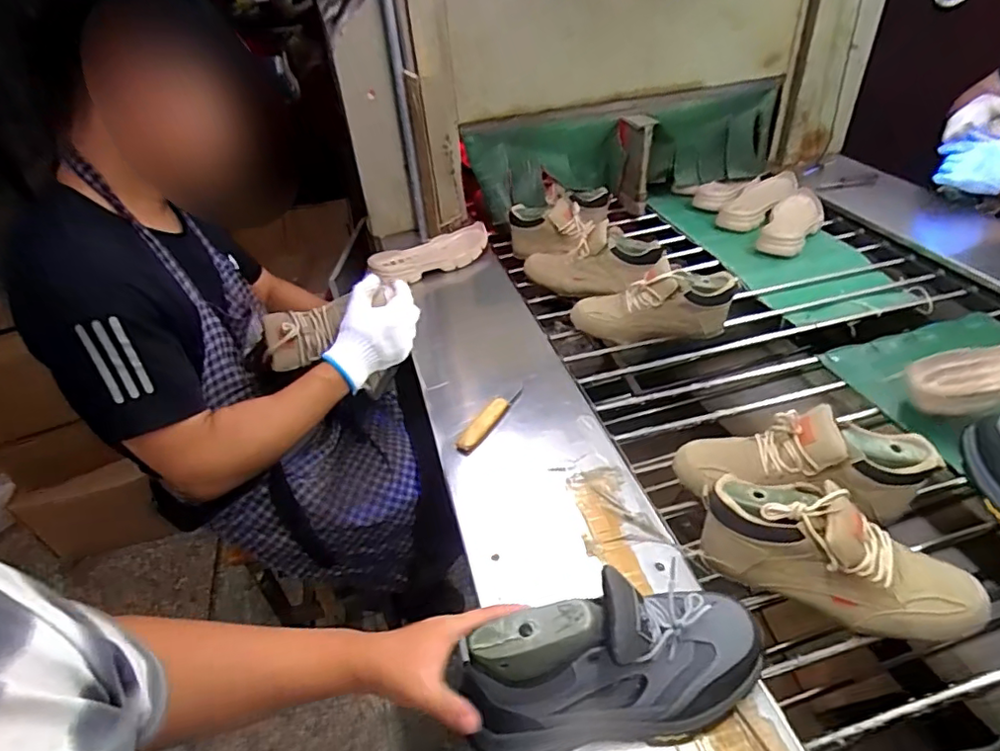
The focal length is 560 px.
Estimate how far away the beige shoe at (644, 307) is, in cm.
102.9
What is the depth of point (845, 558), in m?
0.56
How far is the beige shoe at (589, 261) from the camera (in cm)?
115.0
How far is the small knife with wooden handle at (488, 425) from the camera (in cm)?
84.1
